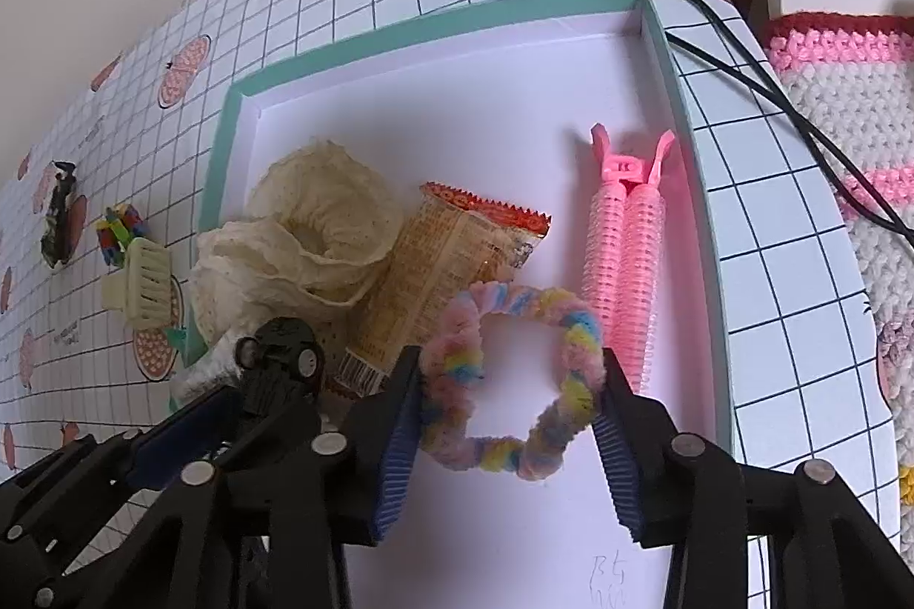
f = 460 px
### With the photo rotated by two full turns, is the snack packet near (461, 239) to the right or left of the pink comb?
left

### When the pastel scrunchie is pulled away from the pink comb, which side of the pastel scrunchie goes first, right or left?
left

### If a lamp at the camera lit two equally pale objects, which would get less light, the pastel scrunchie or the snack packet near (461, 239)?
the snack packet

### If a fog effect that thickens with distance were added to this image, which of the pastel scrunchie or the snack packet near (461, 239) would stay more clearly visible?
the pastel scrunchie

